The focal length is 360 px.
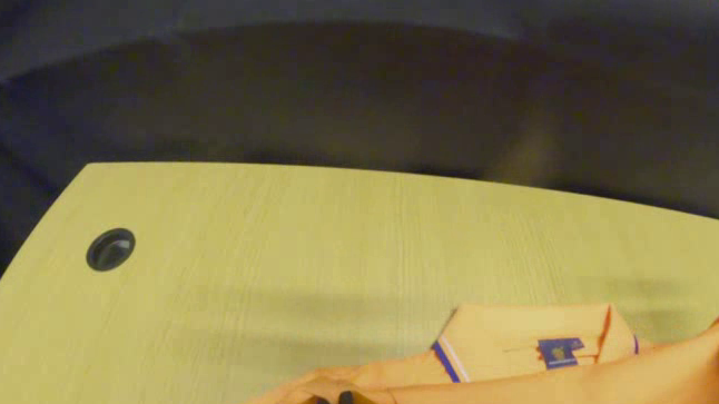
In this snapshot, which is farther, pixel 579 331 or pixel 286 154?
pixel 286 154

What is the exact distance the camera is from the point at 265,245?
338 millimetres

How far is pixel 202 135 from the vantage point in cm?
39.8

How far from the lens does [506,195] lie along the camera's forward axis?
411mm

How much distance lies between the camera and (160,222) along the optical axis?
0.35m

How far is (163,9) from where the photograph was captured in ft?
0.92

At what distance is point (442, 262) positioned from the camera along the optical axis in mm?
333

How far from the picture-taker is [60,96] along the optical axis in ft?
1.14

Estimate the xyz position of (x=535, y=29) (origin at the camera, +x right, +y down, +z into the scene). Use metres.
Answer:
(0.169, -0.191, 0.273)

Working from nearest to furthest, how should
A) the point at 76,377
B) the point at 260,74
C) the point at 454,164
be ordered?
the point at 76,377 → the point at 260,74 → the point at 454,164

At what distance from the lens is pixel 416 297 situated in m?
0.30

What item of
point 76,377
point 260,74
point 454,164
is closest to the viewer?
point 76,377

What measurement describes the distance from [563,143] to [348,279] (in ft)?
0.98

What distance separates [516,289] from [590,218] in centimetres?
18.3

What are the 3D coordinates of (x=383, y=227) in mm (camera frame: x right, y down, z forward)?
(25, 30, 364)

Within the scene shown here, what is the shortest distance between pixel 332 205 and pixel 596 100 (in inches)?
12.86

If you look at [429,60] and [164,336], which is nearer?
[164,336]

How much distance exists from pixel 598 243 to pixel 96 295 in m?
0.56

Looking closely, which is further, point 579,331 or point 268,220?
point 268,220

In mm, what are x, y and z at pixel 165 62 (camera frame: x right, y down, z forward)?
(-209, -182, 326)

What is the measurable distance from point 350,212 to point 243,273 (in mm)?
134

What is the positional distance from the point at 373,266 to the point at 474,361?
13.5 cm

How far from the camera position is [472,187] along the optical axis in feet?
1.36
